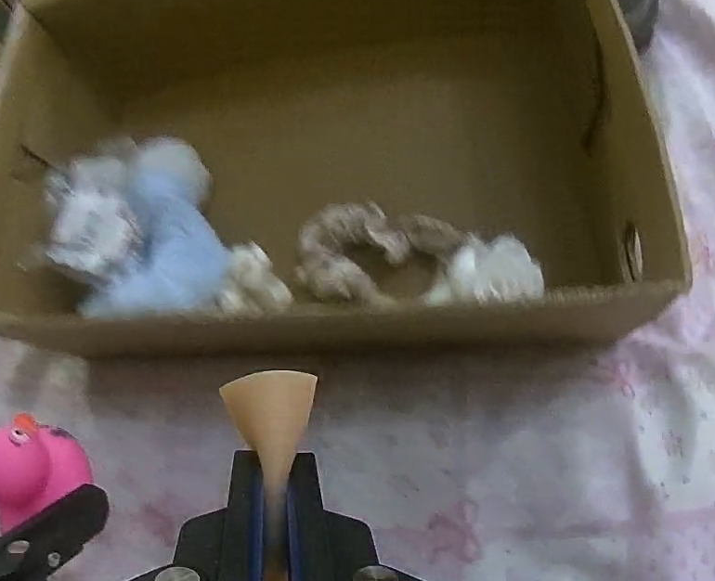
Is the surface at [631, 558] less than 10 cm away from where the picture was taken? No.
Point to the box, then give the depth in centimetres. [316, 322], 18 cm
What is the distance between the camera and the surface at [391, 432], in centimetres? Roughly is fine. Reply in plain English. 23 cm from the camera.
